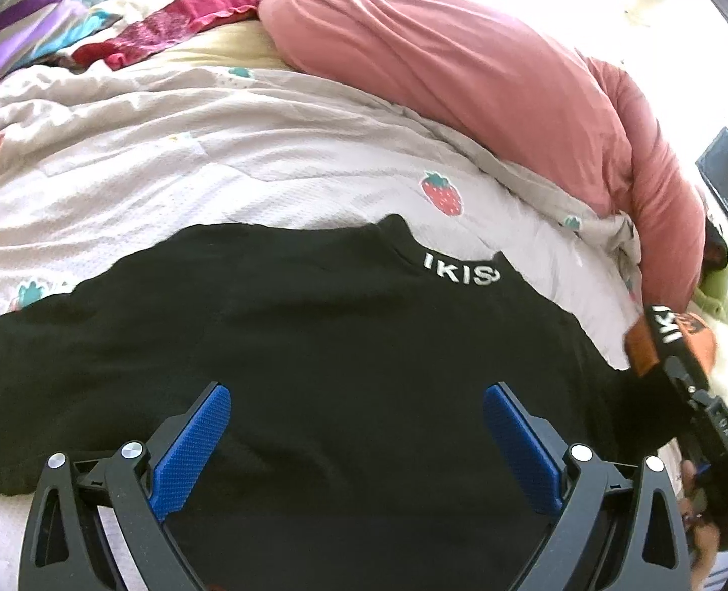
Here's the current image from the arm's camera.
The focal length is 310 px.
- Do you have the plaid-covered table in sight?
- nope
- Can you see the big pink duvet?
- yep
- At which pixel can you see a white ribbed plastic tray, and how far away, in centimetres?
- There isn't a white ribbed plastic tray in this view.
- Pick the nearer of the small black shirt located at (330, 343) and the spot at (529, 204). Reply in plain English.
- Of the small black shirt located at (330, 343) and the spot at (529, 204), the camera is closer to the small black shirt located at (330, 343).
- Looking at this photo, what's the depth of the spot at (515, 164)? Round it. Reply in plain English.
- The spot at (515, 164) appears at a camera distance of 41cm.
